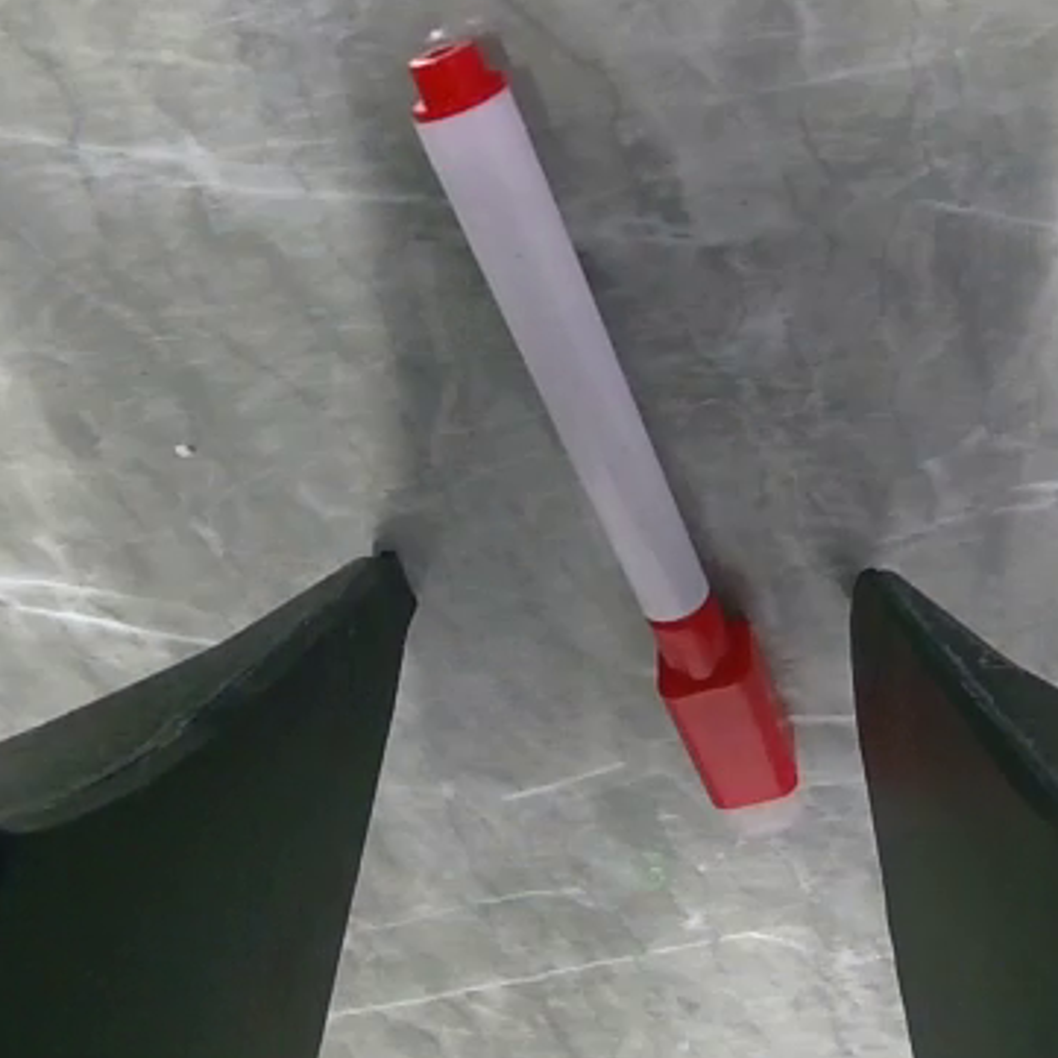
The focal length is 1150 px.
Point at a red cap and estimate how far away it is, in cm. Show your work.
Location: (719, 696)
Edge pixels: (675, 725), (771, 687)
Size in pixels = sqrt((771 - 675)**2 + (725 - 687)**2) = 103 px
Actual size ~ 1.4 cm
Depth = focal length * actual size / size in pixels = 1150 * 1.4 / 103 = 15.6 cm
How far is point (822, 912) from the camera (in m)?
0.194
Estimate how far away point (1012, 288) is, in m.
0.129
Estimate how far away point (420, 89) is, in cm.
11.1
